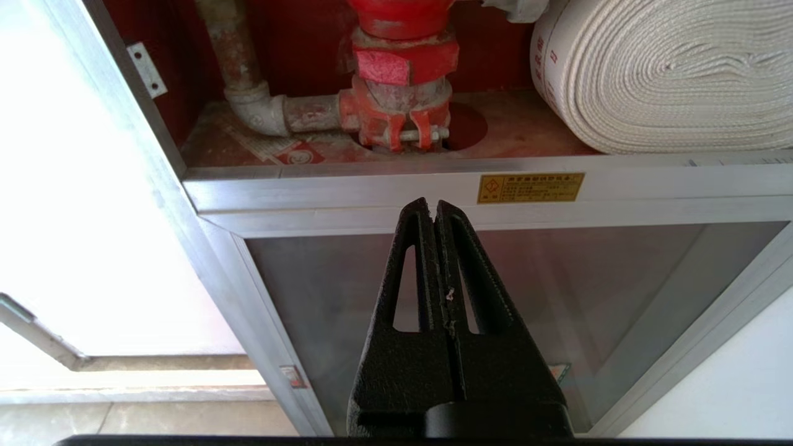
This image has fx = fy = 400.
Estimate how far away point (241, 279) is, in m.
0.456
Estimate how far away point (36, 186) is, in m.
0.642
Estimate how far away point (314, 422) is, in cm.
78.9
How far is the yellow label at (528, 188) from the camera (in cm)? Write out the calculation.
True span ≈ 9.2 cm
Endpoints: (478, 189), (580, 187)
Apparent span = √((580 - 478)² + (189 - 187)²) = 102 px
Distance = focal length · true span / apparent span = 400 · 9.2 / 102 = 36.1 cm
